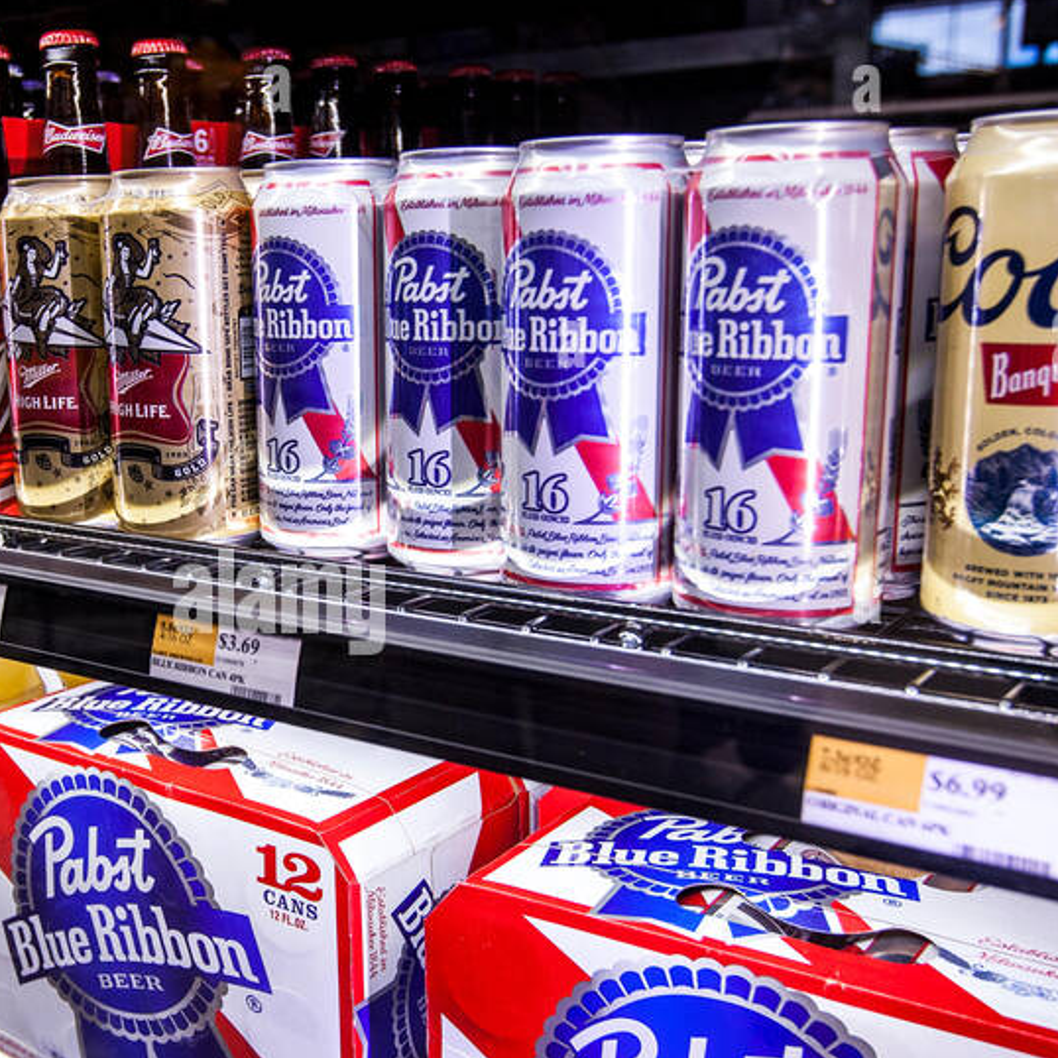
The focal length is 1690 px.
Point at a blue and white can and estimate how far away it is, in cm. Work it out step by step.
Pixel: (789, 372)
Edges: (779, 616), (805, 120)
Apparent size = sqrt((805 - 779)**2 + (616 - 120)**2) = 497 px
Real size ~ 15.6 cm
Depth = focal length * real size / apparent size = 1690 * 15.6 / 497 = 53.0 cm
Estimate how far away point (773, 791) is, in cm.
49.4
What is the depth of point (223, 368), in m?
0.692
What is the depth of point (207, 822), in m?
0.754
